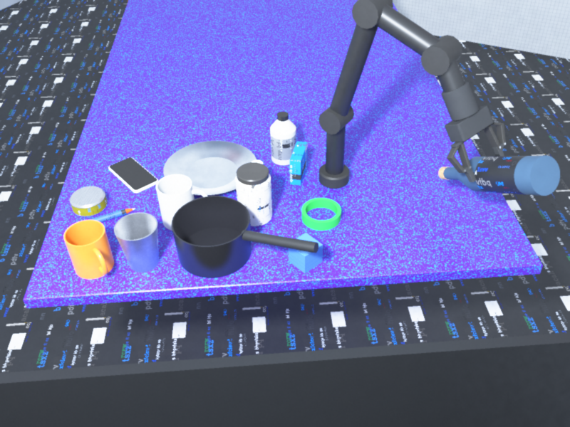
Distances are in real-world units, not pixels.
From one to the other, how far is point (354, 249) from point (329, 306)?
1.021m

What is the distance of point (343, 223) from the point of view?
1415mm

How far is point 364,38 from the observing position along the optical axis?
1236 mm

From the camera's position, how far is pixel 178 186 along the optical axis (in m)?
1.417

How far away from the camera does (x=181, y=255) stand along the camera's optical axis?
50.47 inches

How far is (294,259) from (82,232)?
0.469 metres

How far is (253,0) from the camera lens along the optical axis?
8.291 ft

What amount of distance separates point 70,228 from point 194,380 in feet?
1.637

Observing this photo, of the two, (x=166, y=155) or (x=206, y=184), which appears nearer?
(x=206, y=184)

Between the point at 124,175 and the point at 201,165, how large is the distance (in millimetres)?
203

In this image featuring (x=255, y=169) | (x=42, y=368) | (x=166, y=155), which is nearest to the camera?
(x=255, y=169)

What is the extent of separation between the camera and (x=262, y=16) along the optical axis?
2389 mm

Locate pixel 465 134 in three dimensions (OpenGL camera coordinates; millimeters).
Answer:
(365, 159, -1203)

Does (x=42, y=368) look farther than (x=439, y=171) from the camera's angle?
Yes

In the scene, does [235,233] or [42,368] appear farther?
[42,368]

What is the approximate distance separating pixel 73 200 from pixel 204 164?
13.80 inches

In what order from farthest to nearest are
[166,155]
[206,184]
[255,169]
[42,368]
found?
1. [42,368]
2. [166,155]
3. [206,184]
4. [255,169]

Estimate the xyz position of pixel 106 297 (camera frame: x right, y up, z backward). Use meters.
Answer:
(-0.379, -0.178, -1.263)

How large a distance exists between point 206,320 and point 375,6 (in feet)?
4.804

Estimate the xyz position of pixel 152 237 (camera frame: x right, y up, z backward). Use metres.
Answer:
(-0.277, -0.050, -1.249)

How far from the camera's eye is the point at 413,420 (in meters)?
1.098

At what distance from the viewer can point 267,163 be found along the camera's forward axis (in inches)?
63.35

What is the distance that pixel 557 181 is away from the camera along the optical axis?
1139 mm
